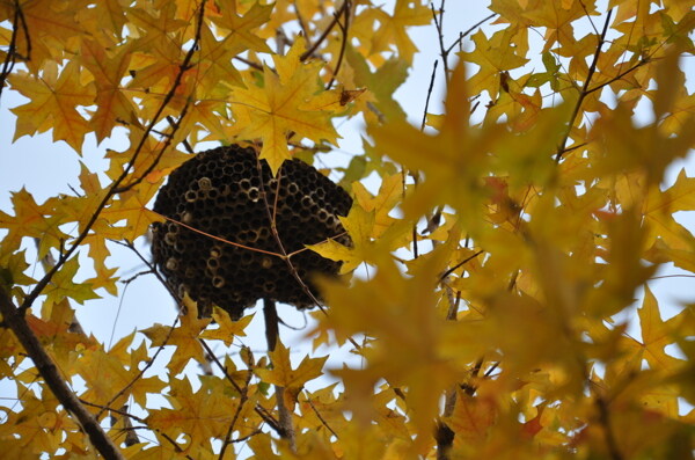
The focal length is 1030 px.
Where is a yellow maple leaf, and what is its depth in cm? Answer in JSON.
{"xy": [283, 107], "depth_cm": 66.8}
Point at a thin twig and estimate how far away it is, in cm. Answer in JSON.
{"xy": [584, 88], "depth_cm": 62.1}
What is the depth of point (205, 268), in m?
0.77
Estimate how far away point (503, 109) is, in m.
0.70
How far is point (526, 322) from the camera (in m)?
0.38
